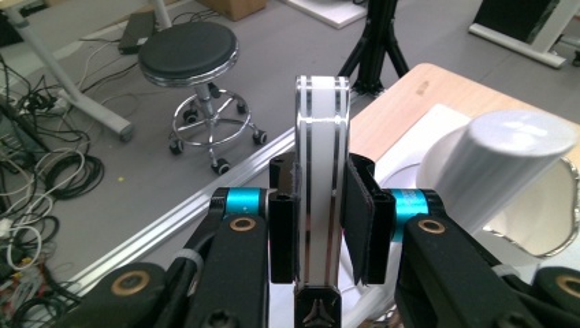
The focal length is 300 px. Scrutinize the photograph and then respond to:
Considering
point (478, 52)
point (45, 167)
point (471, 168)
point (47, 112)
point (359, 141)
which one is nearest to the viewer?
point (471, 168)

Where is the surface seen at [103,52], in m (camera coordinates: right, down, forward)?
(-1.086, -0.647, 1.720)

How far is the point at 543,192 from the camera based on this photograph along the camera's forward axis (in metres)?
0.279

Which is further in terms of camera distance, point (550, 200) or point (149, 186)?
point (149, 186)

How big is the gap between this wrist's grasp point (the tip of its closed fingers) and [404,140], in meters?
0.332

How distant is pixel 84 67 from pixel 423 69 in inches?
71.04

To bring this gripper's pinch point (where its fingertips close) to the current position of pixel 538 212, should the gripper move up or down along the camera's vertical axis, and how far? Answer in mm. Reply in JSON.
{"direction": "down", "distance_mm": 41}

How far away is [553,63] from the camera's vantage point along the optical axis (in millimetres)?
1495

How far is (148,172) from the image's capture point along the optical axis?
1.170 m

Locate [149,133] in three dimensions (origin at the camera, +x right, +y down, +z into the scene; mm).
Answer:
(-613, -131, 1303)

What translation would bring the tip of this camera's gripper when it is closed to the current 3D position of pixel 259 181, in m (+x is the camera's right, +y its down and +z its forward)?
(-0.122, 0.062, 1.013)

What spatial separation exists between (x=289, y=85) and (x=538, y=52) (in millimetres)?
1323

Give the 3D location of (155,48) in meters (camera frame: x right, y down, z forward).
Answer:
(-0.418, -0.360, 0.924)

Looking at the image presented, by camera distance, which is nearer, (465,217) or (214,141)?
(465,217)

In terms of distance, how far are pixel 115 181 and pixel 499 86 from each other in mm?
1793

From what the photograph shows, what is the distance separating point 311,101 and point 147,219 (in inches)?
43.79

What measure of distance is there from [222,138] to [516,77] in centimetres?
148.1

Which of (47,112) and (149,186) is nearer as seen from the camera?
(149,186)

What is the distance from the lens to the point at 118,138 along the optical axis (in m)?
1.290

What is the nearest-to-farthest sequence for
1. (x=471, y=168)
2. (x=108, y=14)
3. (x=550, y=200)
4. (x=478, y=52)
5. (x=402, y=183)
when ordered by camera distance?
(x=471, y=168) < (x=550, y=200) < (x=402, y=183) < (x=478, y=52) < (x=108, y=14)

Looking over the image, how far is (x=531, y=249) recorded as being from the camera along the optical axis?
25.6 centimetres

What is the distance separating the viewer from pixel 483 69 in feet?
5.023

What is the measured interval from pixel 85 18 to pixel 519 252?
7.299 feet

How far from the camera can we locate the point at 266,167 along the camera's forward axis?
116.3cm

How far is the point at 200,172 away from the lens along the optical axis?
1.161 meters

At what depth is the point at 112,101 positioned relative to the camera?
1449 mm

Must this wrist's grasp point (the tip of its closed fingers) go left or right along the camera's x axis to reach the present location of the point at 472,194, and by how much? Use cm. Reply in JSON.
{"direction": "right", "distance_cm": 3.9}
